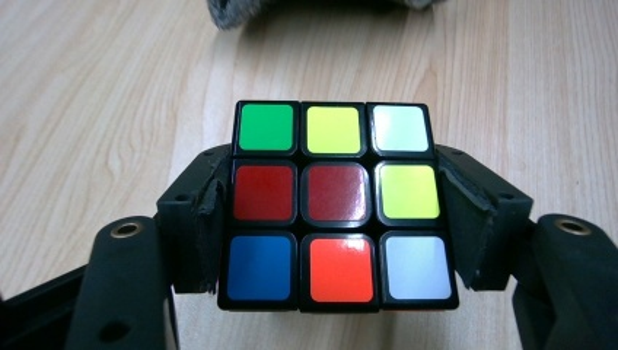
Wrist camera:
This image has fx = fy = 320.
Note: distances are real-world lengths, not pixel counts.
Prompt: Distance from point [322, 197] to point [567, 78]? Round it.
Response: 0.16 m

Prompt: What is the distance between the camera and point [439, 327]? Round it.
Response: 0.12 m

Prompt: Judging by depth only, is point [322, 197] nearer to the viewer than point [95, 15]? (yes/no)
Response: Yes

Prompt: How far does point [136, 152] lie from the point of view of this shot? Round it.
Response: 0.17 m

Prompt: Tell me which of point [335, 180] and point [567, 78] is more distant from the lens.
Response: Point [567, 78]

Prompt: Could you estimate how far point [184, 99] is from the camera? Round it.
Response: 0.19 m

